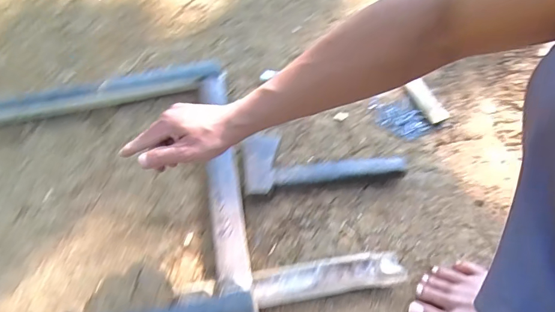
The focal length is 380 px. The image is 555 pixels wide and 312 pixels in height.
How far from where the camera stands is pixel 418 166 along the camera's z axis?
24.86 inches

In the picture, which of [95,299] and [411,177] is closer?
[95,299]

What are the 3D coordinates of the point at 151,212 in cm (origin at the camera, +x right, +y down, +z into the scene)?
(-20.9, 9.4, 62.9)

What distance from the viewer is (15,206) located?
64.7cm

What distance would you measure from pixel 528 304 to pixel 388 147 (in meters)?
0.350

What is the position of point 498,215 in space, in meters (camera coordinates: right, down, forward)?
(0.345, 0.093, 0.593)

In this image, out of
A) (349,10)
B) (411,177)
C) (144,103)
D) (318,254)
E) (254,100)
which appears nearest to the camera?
(254,100)

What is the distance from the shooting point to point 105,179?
26.01 inches

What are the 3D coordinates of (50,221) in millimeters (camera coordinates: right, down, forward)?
(-374, 108, 627)

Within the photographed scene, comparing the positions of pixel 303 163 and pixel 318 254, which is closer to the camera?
pixel 318 254

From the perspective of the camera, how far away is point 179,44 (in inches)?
33.44

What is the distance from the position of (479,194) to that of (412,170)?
110 millimetres

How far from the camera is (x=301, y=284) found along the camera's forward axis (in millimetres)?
521

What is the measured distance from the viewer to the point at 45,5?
0.933 m

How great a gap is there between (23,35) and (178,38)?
0.356 meters

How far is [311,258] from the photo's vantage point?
548 mm

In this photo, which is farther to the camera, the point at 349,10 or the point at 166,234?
the point at 349,10

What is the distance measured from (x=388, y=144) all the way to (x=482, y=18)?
388 mm

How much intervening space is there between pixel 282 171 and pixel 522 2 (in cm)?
41.2

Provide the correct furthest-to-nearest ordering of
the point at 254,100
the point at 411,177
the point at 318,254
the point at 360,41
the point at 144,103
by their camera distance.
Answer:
the point at 144,103
the point at 411,177
the point at 318,254
the point at 254,100
the point at 360,41

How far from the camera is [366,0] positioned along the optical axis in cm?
85.9

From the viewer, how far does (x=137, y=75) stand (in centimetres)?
73.9

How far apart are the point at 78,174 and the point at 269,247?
36.5 centimetres
